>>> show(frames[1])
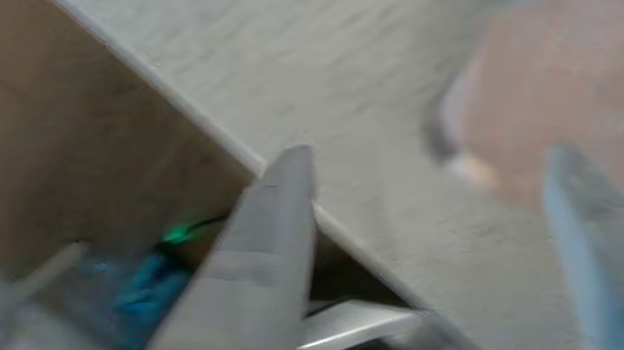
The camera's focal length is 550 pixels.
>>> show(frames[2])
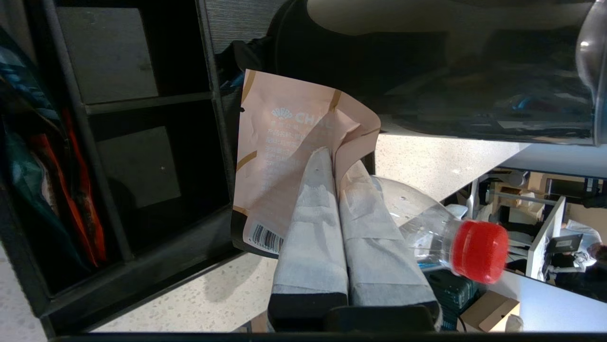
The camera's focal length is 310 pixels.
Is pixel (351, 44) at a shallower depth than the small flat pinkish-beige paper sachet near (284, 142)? no
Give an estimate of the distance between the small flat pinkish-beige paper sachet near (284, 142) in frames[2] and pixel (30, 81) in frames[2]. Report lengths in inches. Best guess: 4.6 inches.
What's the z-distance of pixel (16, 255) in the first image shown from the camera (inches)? That's 53.9 inches.
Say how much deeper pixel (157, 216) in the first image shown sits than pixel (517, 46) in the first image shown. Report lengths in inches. It's 40.0 inches farther away.
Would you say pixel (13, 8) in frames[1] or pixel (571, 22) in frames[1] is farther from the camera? That would be pixel (13, 8) in frames[1].
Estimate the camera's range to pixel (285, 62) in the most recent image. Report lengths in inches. Its depth is about 11.0 inches.
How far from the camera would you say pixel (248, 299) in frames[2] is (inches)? I'd say 13.6 inches.
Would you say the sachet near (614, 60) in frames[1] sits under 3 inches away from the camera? no
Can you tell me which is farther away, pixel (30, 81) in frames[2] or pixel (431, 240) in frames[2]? Pixel (431, 240) in frames[2] is the farther one.
